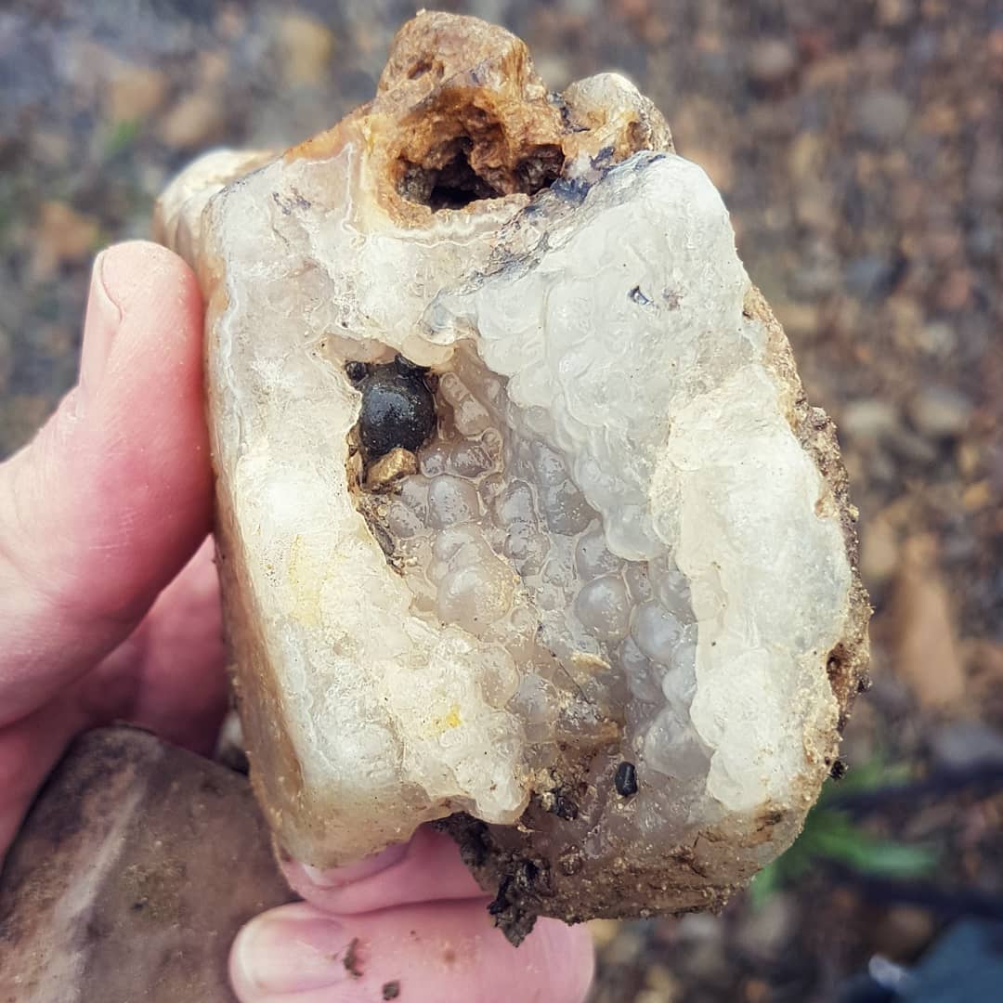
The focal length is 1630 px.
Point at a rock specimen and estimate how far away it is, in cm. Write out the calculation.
Pixel: (515, 491)
Edges: (403, 28), (649, 913)
Span in the image = sqrt((649 - 403)^2 + (913 - 28)^2) = 919 px
Physical span ≈ 12.0 cm
Depth = focal length * physical span / span in the image = 1630 * 12.0 / 919 = 21.3 cm
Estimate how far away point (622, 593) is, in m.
0.21
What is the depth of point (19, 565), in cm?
25.2
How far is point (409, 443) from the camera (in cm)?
22.0
